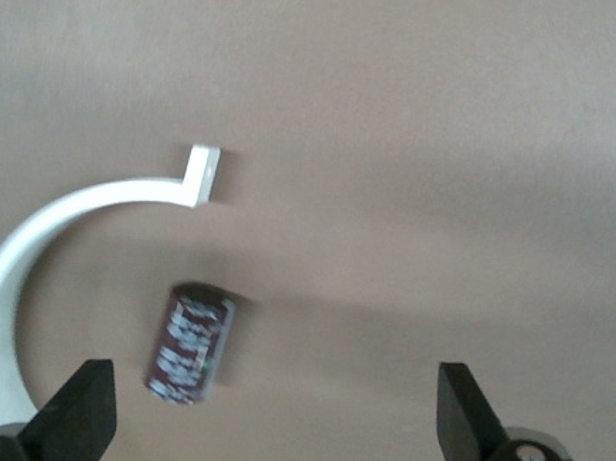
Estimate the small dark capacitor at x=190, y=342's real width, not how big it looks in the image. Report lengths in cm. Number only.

3.0

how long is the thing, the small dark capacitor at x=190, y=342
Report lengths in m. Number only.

0.053

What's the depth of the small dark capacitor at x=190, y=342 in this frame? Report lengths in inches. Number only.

9.5

